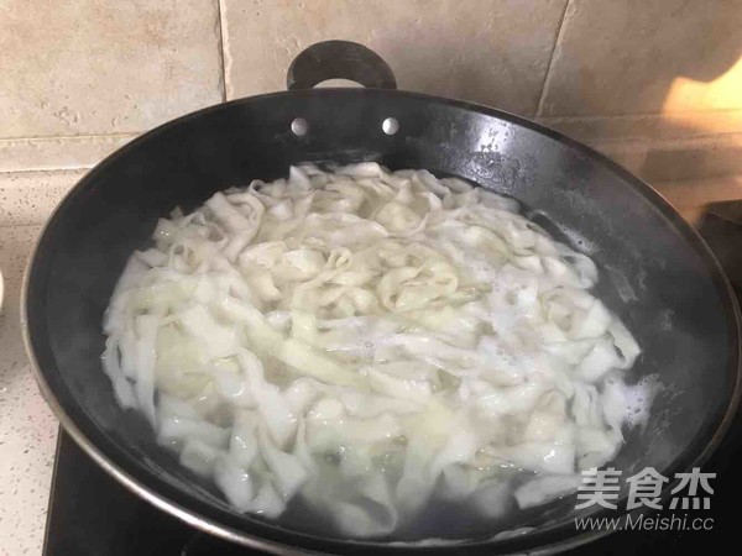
<question>how far away is the wok handle near x=339, y=66 from the camera in this shot</question>
<answer>80.0 centimetres</answer>
<question>what length is the wok handle near x=339, y=66</question>
<answer>7.2 centimetres</answer>
